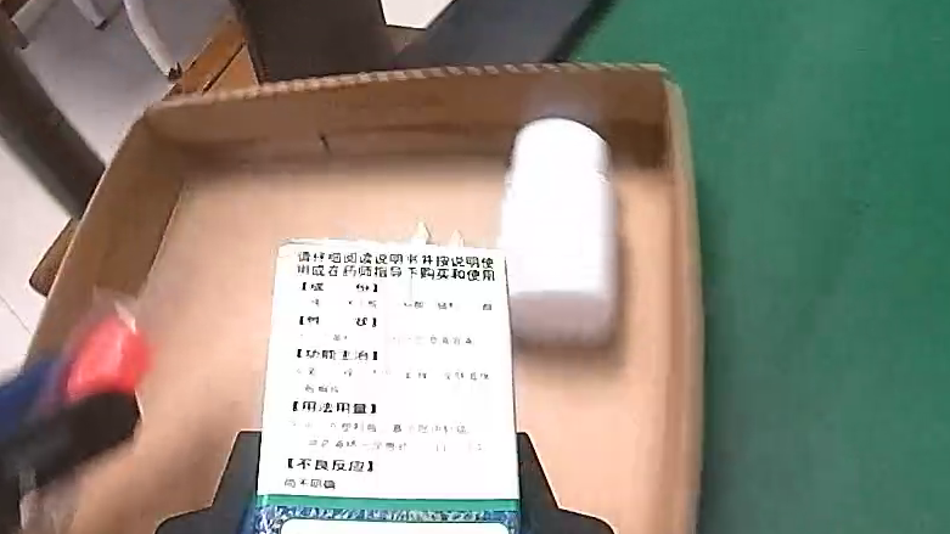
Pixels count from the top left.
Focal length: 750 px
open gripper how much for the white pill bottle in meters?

Around 0.033 m.

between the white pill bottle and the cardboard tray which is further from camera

The cardboard tray.

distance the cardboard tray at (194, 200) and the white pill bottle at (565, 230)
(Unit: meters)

Around 0.163 m.

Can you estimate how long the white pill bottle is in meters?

Around 0.069 m.

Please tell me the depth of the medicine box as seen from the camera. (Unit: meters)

Around 0.106 m.

